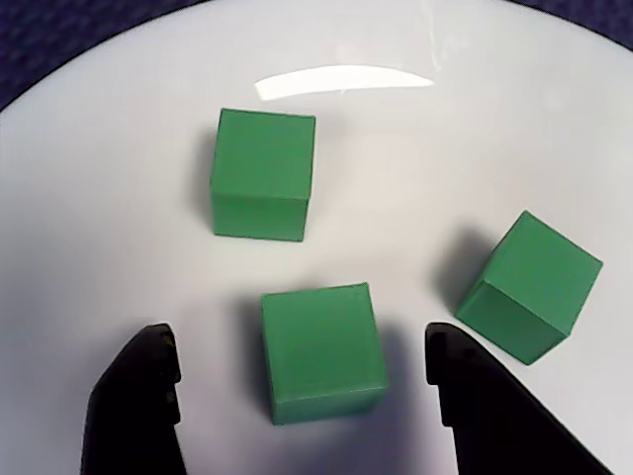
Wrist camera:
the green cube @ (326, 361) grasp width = 2.2 centimetres
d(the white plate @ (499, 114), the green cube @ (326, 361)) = 9.6 centimetres
